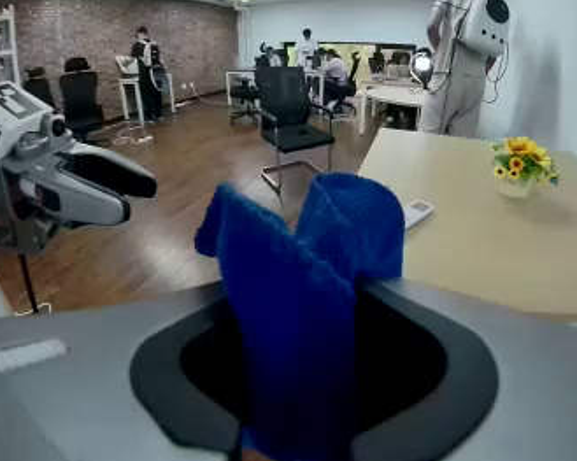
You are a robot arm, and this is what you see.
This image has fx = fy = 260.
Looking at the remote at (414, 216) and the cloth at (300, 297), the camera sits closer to the cloth.
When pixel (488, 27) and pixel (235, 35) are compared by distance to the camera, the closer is pixel (488, 27).
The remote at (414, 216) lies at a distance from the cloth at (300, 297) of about 0.56 m.
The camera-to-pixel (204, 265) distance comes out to 1.55 m.
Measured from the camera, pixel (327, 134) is 1.96 m away.
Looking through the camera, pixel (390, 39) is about 3.74 m away.
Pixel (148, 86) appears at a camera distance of 3.54 m.
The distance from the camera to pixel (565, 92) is 0.77 m.
